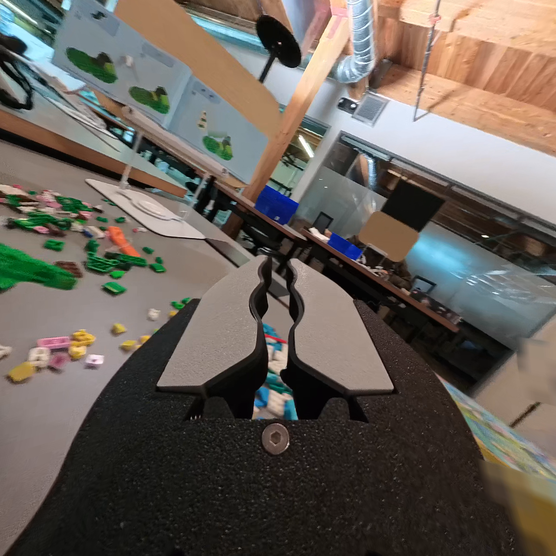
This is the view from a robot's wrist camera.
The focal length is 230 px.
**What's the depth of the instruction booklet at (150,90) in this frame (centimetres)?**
43.9cm.

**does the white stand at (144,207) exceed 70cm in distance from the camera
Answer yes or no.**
No.

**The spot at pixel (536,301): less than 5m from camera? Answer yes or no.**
Yes.

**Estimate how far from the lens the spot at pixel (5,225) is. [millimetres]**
244mm.

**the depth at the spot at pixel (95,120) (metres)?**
0.910m.

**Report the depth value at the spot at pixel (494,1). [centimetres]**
198.0cm.

